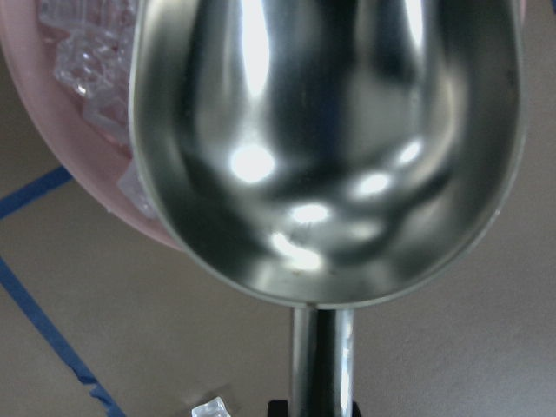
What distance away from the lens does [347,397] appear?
4.73 inches

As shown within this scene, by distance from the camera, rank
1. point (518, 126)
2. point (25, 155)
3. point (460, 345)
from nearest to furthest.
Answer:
point (518, 126) < point (25, 155) < point (460, 345)

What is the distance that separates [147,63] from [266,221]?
0.06 m

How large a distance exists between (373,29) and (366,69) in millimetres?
14

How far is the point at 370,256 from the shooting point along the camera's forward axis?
4.64 inches

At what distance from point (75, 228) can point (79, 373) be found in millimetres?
100

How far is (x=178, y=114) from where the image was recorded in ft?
0.40

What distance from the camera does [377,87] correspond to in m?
0.13

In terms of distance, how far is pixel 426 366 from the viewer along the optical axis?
31.0cm

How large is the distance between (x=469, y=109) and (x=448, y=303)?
0.716 feet

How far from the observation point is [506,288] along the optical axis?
12.06 inches

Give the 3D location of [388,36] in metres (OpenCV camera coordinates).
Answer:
(0.036, -0.055, 0.131)

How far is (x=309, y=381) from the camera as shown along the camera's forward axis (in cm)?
11.7

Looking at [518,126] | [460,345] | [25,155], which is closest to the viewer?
[518,126]

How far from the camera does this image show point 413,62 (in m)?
0.13

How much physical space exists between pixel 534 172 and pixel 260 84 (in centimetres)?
24.9

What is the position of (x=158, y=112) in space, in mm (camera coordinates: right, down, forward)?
(-36, -28, 120)

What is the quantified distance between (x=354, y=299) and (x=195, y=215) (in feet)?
0.17

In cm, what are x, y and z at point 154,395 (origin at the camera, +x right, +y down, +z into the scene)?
(-8.7, 13.1, 27.9)

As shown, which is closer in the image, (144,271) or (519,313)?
(144,271)

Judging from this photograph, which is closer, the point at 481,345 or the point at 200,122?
the point at 200,122

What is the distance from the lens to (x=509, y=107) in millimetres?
109

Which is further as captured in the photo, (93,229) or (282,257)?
(93,229)
